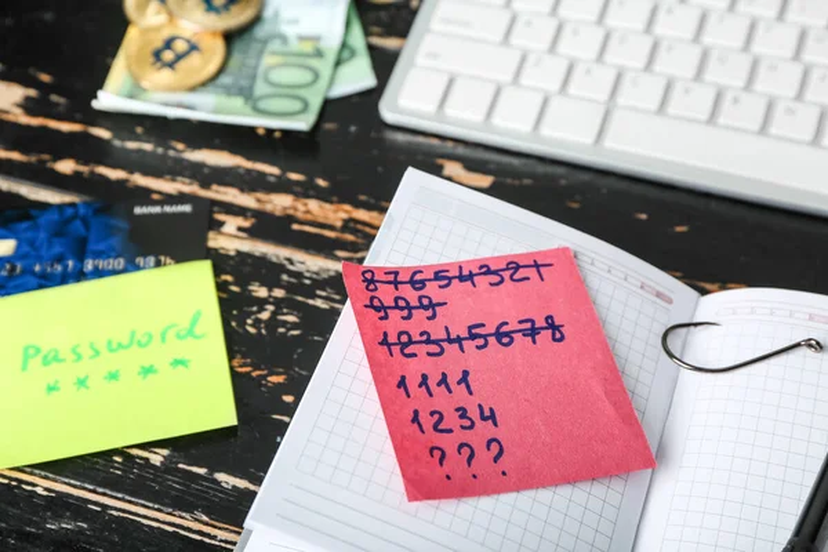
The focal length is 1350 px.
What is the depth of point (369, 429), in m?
0.406
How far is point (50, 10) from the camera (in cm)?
54.2
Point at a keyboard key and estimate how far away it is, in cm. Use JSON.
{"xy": [468, 57], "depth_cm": 49.5}
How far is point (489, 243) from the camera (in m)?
0.449
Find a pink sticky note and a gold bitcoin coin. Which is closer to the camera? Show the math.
Pink sticky note: at (493, 376), depth ≈ 41.8 cm
Gold bitcoin coin: at (174, 57), depth ≈ 50.9 cm
Comparison: 41.8 < 50.9
Answer: pink sticky note
